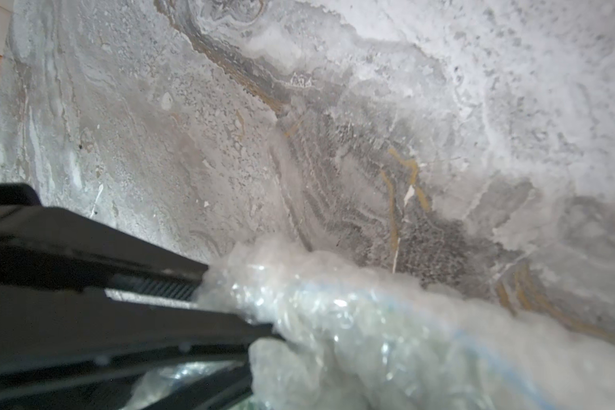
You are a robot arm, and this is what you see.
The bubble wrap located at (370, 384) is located 2.7 cm from the end effector's fingertips.
